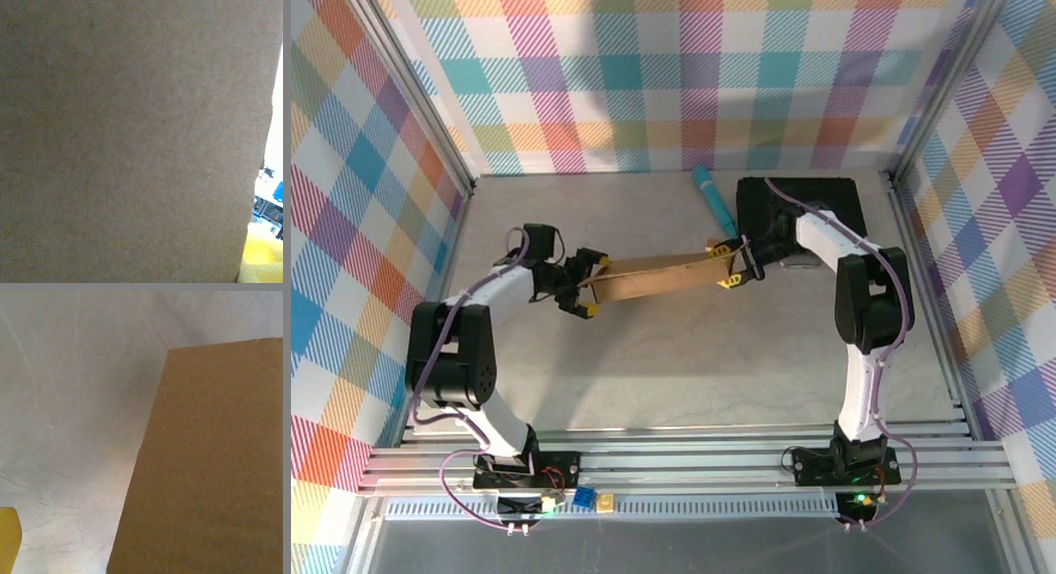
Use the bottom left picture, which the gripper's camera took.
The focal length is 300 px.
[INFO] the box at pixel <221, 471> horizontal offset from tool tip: Right 1.8 cm.
